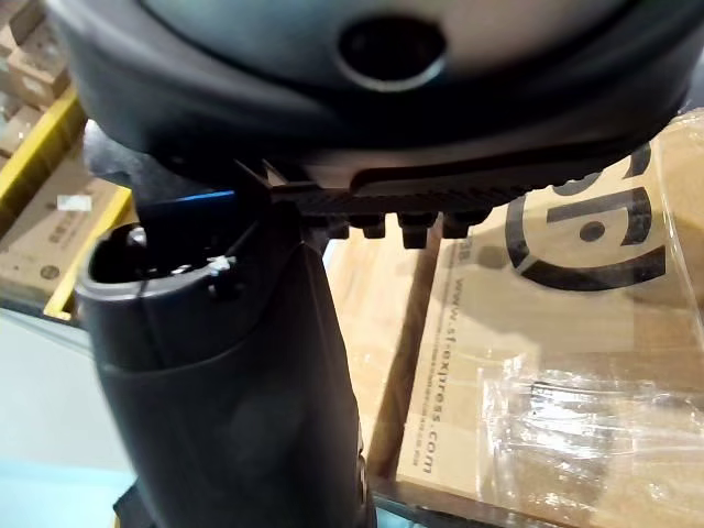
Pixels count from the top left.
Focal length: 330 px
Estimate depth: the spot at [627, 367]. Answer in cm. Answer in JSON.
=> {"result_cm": 11.5}
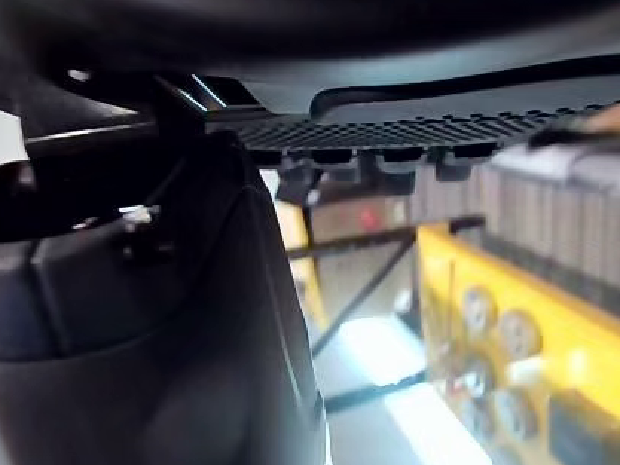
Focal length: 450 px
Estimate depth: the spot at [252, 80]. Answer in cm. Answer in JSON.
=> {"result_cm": 5.7}
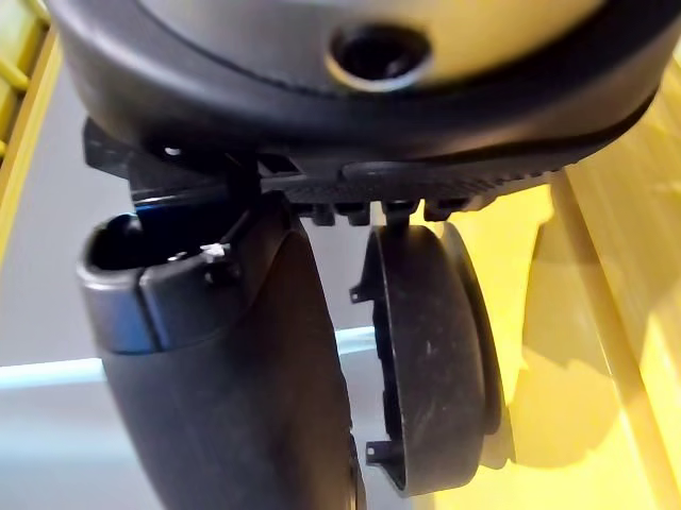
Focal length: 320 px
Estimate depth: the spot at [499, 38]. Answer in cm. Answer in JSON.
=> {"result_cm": 4.3}
